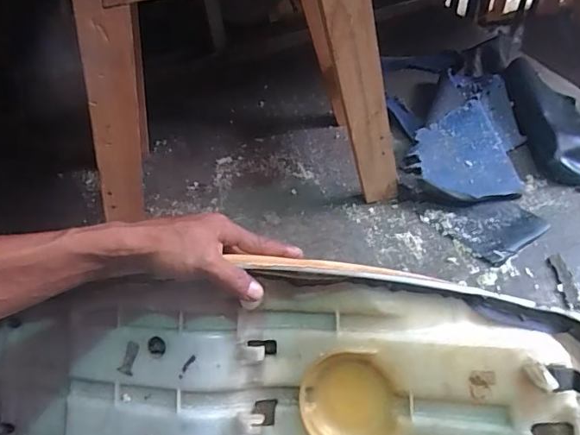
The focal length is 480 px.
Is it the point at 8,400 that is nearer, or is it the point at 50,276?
the point at 50,276

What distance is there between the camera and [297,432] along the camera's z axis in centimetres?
49.3

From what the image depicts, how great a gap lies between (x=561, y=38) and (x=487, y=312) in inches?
41.81

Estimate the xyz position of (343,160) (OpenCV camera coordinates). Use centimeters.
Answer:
(9.3, -10.1, 83.7)

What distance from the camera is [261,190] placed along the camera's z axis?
0.796 m

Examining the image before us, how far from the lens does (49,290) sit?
0.397 meters

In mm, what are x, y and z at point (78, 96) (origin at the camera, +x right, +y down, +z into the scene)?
(-444, -256, 986)

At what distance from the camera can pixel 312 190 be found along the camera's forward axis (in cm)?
80.7

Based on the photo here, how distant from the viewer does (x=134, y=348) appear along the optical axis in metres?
0.492

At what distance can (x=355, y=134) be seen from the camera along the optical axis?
26.28 inches

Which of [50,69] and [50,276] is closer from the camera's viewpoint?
[50,276]

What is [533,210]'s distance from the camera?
73.7cm

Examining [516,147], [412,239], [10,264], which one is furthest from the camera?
[516,147]

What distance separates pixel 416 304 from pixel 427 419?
10.4 cm

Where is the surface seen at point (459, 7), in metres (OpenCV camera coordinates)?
(0.464, -0.575, 1.262)

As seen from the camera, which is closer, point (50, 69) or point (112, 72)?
point (112, 72)

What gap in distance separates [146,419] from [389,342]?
24.8 cm

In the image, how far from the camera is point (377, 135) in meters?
0.668

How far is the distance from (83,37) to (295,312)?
0.354 meters

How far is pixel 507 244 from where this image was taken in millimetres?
702

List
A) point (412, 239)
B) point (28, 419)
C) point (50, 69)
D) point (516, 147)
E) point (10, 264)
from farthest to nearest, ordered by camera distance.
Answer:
point (50, 69) > point (516, 147) > point (412, 239) > point (28, 419) > point (10, 264)

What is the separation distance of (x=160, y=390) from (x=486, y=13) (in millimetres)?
1266

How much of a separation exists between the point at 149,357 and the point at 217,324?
0.076m
